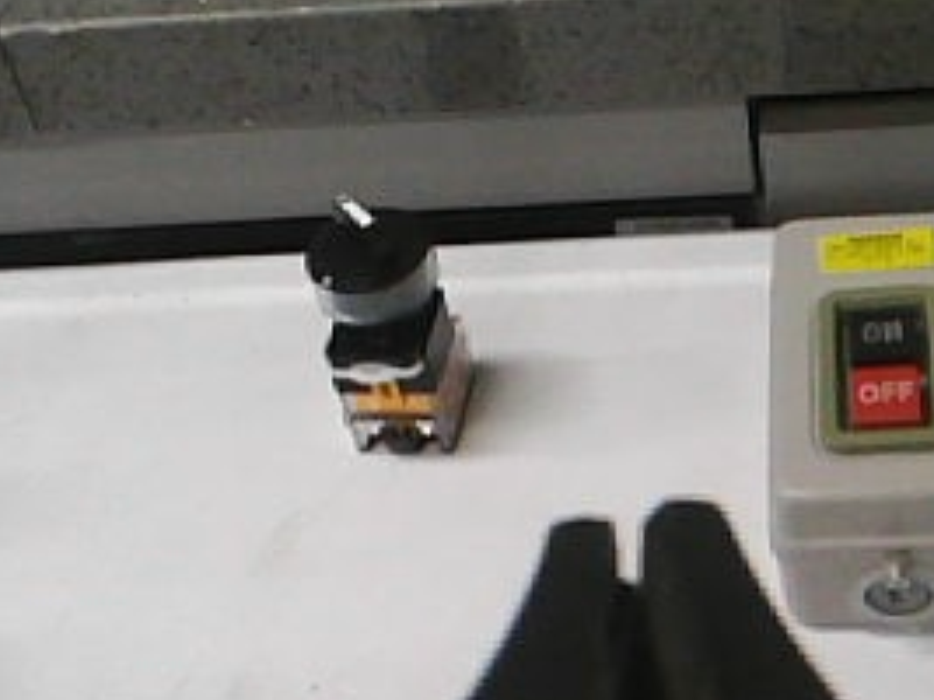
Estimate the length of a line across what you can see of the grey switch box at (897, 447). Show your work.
True size ≈ 10.8 cm
Opposite edges: (897, 218), (897, 628)
Apparent size = 628 − 218 = 410 px
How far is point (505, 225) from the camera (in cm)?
56.9
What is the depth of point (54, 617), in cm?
46.5
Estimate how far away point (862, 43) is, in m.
0.498
